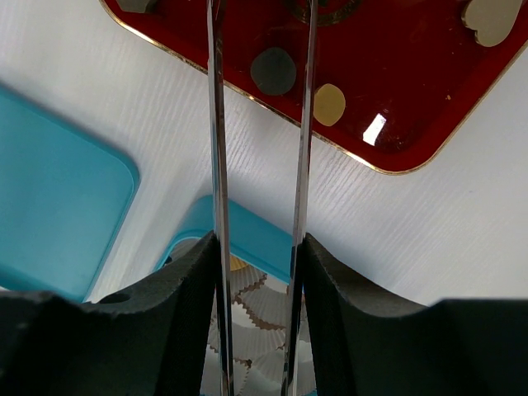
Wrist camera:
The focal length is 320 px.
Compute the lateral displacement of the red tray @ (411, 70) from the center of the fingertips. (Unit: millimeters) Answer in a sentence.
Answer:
The arm's lateral step to align the jaws with the red tray @ (411, 70) is 97 mm right.
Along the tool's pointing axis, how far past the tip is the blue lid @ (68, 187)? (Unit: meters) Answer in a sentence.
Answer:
Along where the gripper points, the separation between its tips and the blue lid @ (68, 187) is 0.093 m.
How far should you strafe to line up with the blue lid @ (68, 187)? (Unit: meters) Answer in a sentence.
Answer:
The off-center distance of the blue lid @ (68, 187) from the gripper centerline is 0.160 m left.
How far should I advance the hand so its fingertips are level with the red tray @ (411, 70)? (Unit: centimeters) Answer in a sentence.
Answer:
Counting only the direction the gripper points, the red tray @ (411, 70) is ahead of the jaw tips by 11.5 cm.
